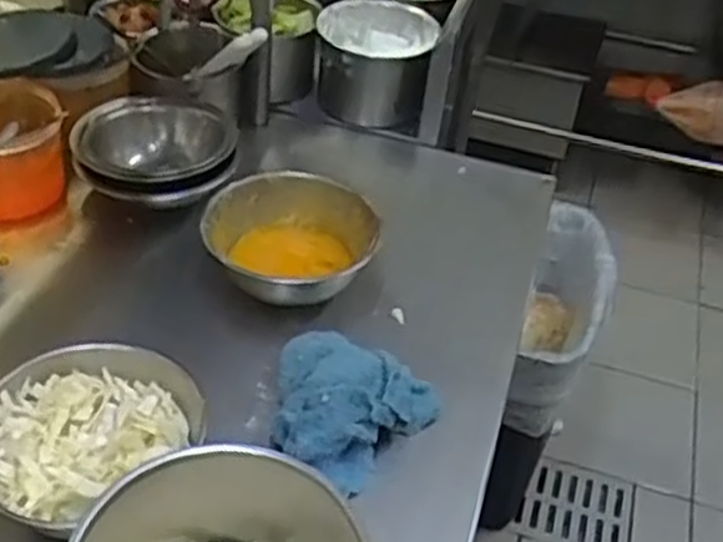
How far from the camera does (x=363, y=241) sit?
2.944ft

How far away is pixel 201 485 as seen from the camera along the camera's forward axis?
2.111 feet

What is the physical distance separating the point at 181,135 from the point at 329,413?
46.0 centimetres

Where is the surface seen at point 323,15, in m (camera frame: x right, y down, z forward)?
(-0.050, -0.331, 1.151)

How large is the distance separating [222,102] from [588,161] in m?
1.551

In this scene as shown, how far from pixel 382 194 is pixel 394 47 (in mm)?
215

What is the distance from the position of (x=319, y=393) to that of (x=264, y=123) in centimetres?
56.3

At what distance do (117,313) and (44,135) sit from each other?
0.212 metres

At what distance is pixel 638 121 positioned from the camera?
7.724ft

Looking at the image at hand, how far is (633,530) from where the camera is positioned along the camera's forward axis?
173.6cm

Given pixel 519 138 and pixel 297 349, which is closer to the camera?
pixel 297 349

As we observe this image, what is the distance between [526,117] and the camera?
2.416 meters

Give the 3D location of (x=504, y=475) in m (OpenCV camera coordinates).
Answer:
(0.279, 0.400, 1.752)

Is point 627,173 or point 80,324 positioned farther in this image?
point 627,173

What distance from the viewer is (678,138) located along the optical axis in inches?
91.56

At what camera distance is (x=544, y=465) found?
1.837 m

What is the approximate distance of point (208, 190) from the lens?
94.6 centimetres

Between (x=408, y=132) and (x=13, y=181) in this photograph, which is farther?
(x=408, y=132)

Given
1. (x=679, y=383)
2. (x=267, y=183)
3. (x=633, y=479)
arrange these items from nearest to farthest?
1. (x=267, y=183)
2. (x=633, y=479)
3. (x=679, y=383)

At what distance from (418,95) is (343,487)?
0.614 meters

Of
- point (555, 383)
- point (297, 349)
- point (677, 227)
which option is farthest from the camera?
point (677, 227)

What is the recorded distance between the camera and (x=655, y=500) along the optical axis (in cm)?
180.4

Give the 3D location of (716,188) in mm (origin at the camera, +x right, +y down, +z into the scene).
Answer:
(941, -219, 2401)
